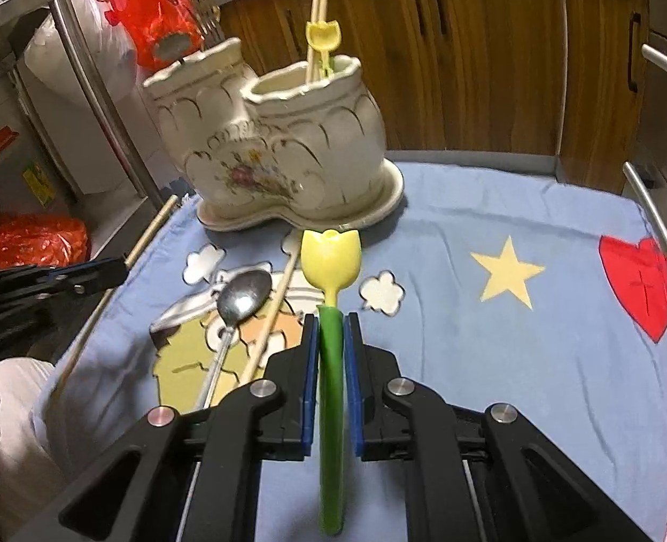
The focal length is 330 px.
(1) Need to know if point <271, 286> is further from the camera than point <480, 309>.
A: Yes
B: No
Solution: A
(2) Distance of point <403, 106> from the lens?
A: 958 millimetres
B: 447 millimetres
C: 208 millimetres
D: 97 millimetres
Solution: A
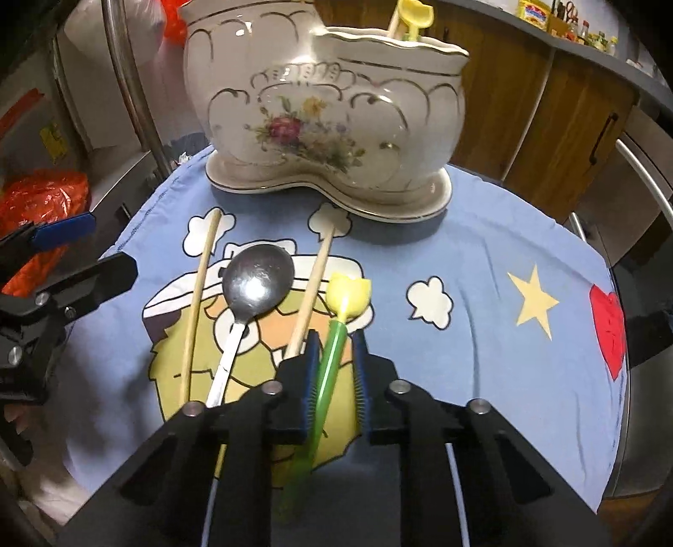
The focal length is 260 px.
(3) Need to know if point <364, 62> is further from the camera than point <321, 436>.
A: No
B: Yes
Solution: A
(4) Distance of point <276, 199> from the lens?
A: 181 millimetres
B: 301 millimetres
C: 832 millimetres
D: 501 millimetres
Solution: A
